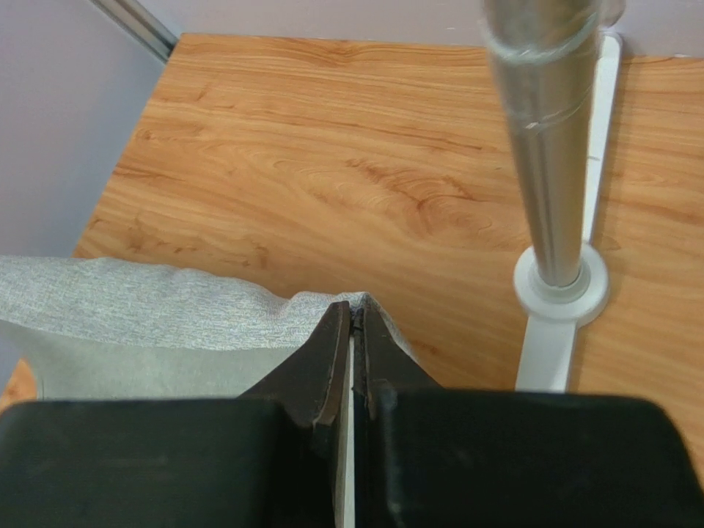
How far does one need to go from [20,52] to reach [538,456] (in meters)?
0.692

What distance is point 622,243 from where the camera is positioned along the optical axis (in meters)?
0.320

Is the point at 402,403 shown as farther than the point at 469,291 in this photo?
No

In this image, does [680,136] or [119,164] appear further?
[119,164]

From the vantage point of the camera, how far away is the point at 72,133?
1.984ft

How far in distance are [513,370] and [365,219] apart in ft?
0.575

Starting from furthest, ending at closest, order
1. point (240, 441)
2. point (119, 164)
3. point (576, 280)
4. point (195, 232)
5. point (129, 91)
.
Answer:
point (129, 91) → point (119, 164) → point (195, 232) → point (576, 280) → point (240, 441)

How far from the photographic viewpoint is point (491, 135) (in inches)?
15.22

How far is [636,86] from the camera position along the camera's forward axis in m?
0.346

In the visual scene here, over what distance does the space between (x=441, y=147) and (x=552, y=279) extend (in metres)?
0.170

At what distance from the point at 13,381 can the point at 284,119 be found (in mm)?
455

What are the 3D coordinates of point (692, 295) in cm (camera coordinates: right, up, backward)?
(21.2, -1.9, -29.3)

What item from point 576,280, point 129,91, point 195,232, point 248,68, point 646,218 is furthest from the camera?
point 129,91

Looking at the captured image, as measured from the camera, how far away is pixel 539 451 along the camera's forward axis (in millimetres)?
32

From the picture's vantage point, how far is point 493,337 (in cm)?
33.8

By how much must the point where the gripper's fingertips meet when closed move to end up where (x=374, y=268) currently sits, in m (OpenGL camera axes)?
(0.020, 0.013, -0.247)

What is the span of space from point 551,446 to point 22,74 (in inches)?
27.21

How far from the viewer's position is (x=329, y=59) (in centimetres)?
49.4

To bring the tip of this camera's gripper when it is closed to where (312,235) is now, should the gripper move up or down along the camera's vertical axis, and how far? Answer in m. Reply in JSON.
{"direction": "up", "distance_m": 0.043}

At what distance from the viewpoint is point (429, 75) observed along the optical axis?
0.432 metres

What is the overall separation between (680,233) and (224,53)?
517mm

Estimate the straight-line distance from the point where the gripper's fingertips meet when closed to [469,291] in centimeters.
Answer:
22.5

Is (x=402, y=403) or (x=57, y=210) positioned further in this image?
(x=57, y=210)

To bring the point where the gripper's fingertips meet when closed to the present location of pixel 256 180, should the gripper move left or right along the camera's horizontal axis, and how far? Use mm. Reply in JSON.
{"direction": "left", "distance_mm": 98}

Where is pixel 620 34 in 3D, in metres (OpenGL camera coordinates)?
(0.195, 0.167, -0.340)

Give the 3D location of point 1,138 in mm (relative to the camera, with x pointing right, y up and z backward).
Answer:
(-409, 146, -545)

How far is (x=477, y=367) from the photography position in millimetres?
336
